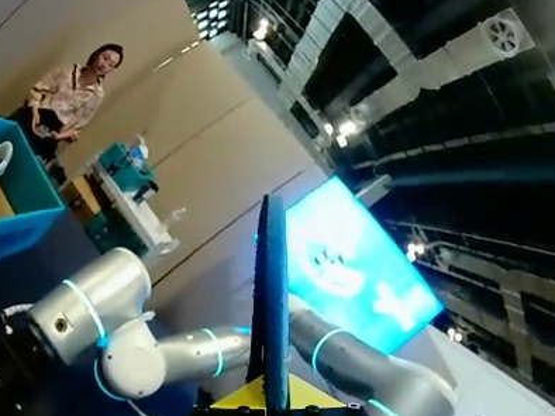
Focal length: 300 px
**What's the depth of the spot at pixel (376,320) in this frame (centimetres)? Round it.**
around 149 centimetres

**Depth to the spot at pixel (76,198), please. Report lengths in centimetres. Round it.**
around 152 centimetres

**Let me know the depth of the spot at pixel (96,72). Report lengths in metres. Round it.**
around 1.54 metres

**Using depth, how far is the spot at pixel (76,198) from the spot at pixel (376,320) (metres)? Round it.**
around 1.90 metres

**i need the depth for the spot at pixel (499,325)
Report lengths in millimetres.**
around 4694 millimetres

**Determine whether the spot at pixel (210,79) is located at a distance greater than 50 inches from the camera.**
yep

